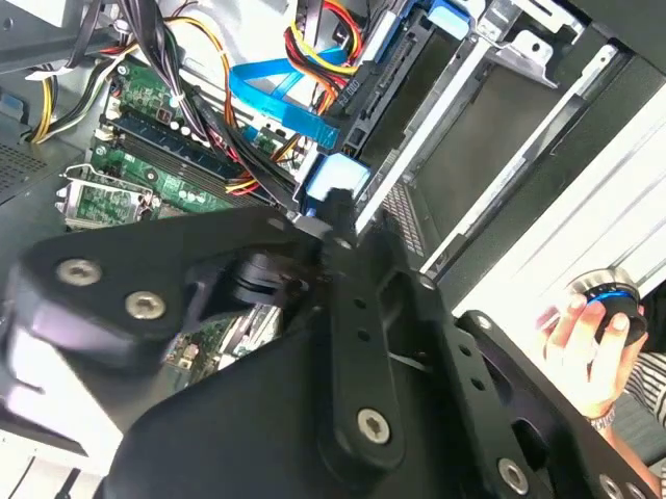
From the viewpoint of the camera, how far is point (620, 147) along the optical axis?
1.142 ft

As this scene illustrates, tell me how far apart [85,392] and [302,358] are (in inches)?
1.40

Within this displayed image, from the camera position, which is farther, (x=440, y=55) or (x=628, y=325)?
(x=628, y=325)

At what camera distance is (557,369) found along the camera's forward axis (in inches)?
16.22

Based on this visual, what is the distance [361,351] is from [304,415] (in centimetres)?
1.6

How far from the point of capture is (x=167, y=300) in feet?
0.232

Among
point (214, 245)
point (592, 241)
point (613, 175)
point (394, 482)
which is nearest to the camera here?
point (394, 482)

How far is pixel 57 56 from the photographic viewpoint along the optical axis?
224 mm

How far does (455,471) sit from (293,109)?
0.128 metres

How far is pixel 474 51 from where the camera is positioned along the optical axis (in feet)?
0.562

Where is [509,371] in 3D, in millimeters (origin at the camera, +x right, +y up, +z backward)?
(45, -31, -104)

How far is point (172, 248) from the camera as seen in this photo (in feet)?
0.274

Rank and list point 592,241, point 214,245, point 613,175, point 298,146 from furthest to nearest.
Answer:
point 592,241 → point 613,175 → point 298,146 → point 214,245

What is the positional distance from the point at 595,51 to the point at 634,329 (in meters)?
0.333

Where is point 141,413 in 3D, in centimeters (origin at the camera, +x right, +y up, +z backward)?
(-2.9, -2.5, -6.2)

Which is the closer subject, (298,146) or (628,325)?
(298,146)

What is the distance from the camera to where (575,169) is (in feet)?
0.580

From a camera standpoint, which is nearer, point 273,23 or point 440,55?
point 440,55

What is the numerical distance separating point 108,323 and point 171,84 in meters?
0.228

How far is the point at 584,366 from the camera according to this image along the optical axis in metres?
0.390

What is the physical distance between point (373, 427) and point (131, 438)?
0.111ft

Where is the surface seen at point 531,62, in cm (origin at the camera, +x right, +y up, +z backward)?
(8.5, 7.8, -17.3)

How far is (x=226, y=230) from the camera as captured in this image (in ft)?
0.322
